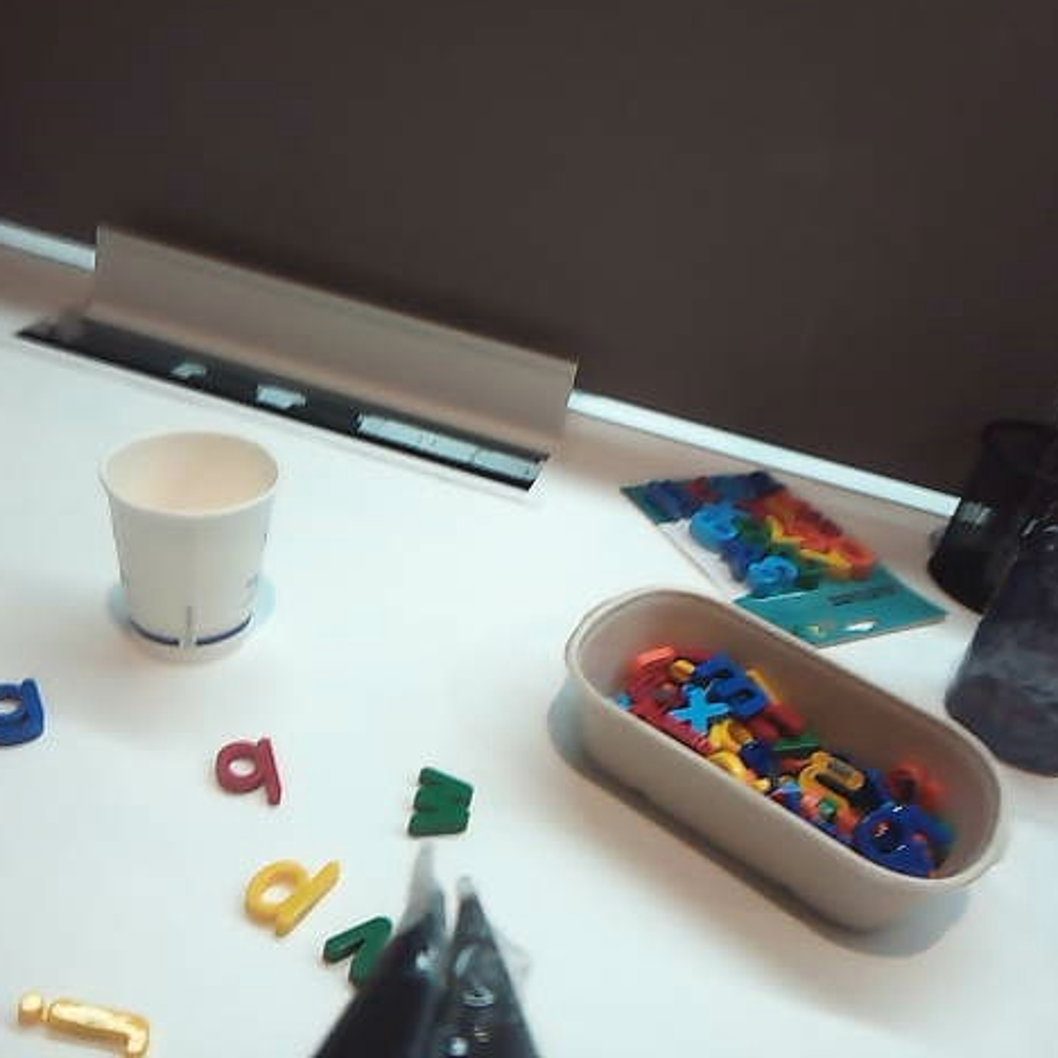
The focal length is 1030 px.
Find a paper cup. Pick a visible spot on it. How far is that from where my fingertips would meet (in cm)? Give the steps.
Where the fingertips would meet: at (446, 912), depth ≈ 9.6 cm
Paper cup: at (191, 493), depth ≈ 47.8 cm
Ahead = object depth - fingertip depth = 47.8 - 9.6 = 38.2 cm
Right of the fingertips ≈ -15.4 cm
Down from the fingertips ≈ -4.6 cm
Distance = √(ahead² + right² + down²) = √(38.2² + (-15.4)² + (-4.6)²) = 41.4 cm
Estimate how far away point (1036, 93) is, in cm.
59.4
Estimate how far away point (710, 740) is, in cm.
44.6
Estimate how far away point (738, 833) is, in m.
0.41
